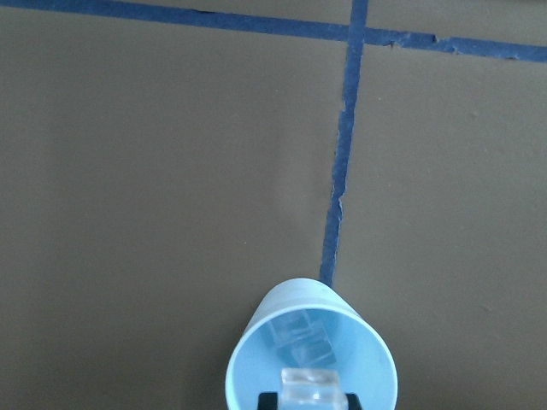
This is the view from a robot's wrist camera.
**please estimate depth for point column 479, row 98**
Roughly 24.5 cm from the viewpoint.

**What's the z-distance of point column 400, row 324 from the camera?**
Maybe 25.7 cm.

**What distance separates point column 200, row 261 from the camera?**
Roughly 25.4 cm from the viewpoint.

